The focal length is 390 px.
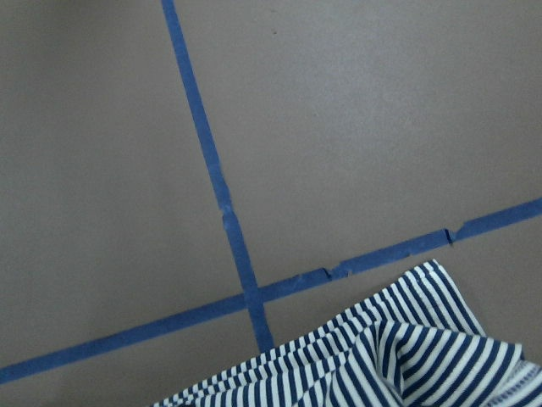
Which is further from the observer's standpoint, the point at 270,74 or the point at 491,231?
the point at 270,74

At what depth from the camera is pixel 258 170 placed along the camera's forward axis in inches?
10.55

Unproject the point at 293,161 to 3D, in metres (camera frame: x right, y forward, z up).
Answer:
(0.015, 0.267, 0.028)

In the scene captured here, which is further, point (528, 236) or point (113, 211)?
point (113, 211)

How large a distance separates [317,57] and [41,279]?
0.248m

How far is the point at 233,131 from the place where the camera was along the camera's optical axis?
0.279m

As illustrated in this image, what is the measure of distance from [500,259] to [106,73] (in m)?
0.309

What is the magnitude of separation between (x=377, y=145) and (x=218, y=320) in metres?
0.154

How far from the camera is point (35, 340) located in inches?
9.92

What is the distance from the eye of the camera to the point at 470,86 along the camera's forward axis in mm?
268

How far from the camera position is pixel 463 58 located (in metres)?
0.275

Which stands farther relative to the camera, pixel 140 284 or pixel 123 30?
pixel 123 30

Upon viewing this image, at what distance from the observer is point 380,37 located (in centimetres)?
28.8

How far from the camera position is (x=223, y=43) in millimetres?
304

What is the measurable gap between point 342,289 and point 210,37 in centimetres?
21.5

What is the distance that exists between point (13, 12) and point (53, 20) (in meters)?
0.044

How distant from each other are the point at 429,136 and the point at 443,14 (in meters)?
0.100

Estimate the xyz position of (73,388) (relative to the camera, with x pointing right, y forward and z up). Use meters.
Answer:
(-0.122, 0.240, -0.115)

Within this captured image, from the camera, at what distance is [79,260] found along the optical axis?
265 millimetres

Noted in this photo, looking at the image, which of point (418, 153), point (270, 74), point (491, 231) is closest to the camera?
point (491, 231)

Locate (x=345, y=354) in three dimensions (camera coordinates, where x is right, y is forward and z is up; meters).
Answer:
(0.041, 0.219, -0.085)

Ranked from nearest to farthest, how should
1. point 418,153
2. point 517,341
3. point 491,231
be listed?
point 517,341
point 491,231
point 418,153

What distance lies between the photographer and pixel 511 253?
231mm
